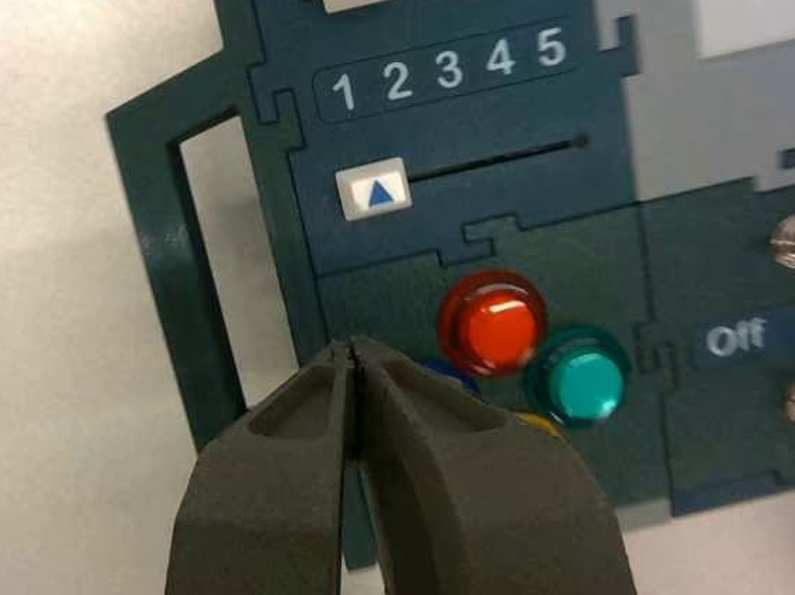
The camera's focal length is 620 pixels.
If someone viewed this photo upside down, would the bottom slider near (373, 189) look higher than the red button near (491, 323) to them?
No
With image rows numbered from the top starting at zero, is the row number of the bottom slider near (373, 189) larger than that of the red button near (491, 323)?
No
